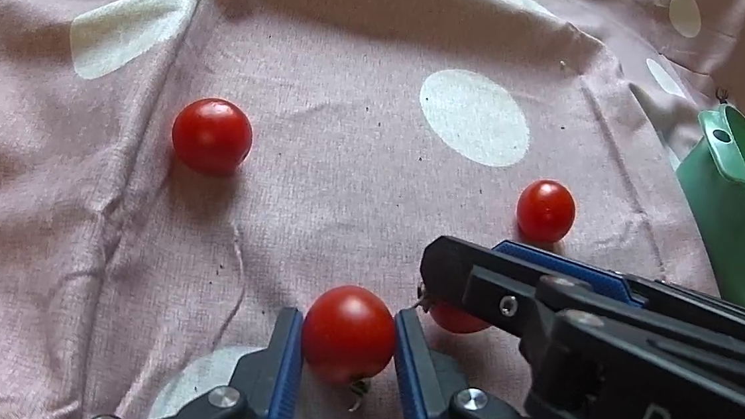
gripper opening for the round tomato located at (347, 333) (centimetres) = 3
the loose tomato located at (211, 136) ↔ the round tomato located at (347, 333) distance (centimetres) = 8
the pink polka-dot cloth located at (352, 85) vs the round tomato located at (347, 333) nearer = round tomato
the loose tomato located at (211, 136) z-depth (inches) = 5
